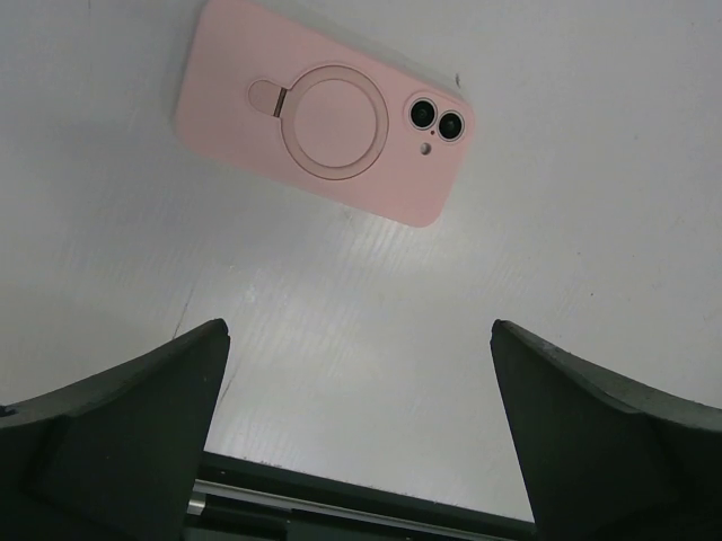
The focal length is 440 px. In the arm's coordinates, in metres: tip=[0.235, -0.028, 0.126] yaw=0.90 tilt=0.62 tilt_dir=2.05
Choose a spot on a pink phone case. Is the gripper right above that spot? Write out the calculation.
Pink phone case: at (279, 102)
Spot straight below the gripper: (306, 247)
Gap right in the image ≈ -0.011 m
Gap up in the image ≈ 0.077 m
Image right, in the arm's axes = (cos(yaw), sin(yaw)) = (cos(0.90), sin(0.90)) = (0.622, 0.783)
Image up, in the arm's axes = (-sin(yaw), cos(yaw)) = (-0.783, 0.622)
Move = gap right * image right + gap up * image up = -0.011 * (0.622, 0.783) + 0.077 * (-0.783, 0.622) = (-0.067, 0.039) m
Goal = tip + move = (0.235, -0.028) + (-0.067, 0.039) = (0.168, 0.011) m
Distance to move = sqrt((-0.067)^2 + 0.039^2) = 0.078 m
Lined up (within 0.02 m)? 0.078 >= 0.02, so no
